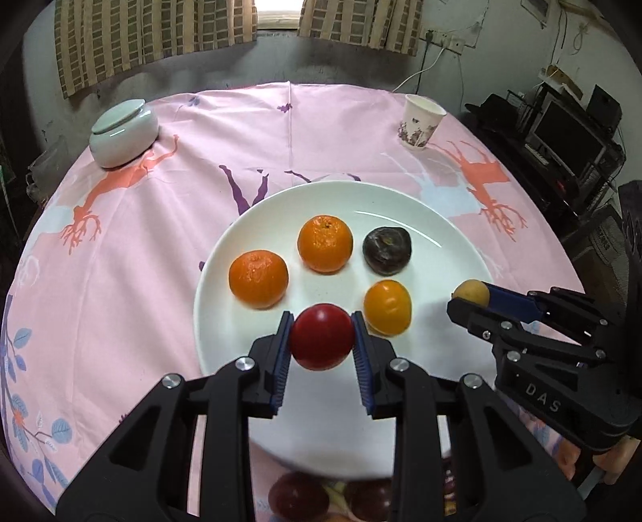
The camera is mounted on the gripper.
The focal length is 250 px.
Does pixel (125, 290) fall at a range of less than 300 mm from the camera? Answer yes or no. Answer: yes
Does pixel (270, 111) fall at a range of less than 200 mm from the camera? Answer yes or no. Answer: no
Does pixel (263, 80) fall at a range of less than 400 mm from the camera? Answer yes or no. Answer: no
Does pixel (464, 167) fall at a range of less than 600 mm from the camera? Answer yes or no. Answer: yes
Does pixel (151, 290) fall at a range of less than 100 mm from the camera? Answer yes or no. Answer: no
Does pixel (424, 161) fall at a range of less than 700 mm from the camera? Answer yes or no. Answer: yes
